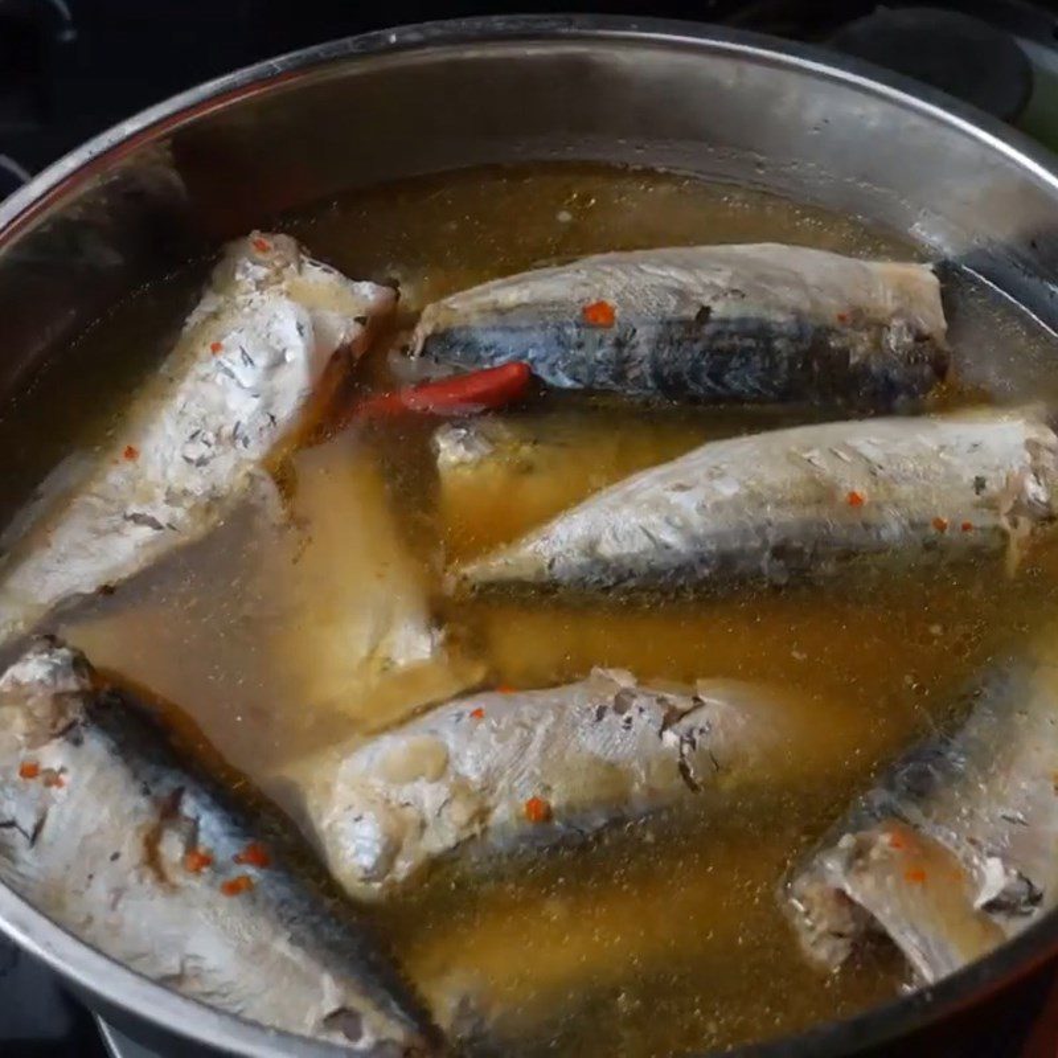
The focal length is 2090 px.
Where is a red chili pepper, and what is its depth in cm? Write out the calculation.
Position in the image: (455, 393)
Endpoints: (357, 411), (530, 377)
Span in the image = √((530 − 357)² + (411 − 377)²) = 176 px
True span ≈ 4.5 cm
Distance from the camera = focal length × true span ÷ span in the image = 2090 × 4.5 ÷ 176 = 53.4 cm
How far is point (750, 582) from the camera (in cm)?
50.1
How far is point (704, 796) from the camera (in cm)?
47.0
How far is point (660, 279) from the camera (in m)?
0.540
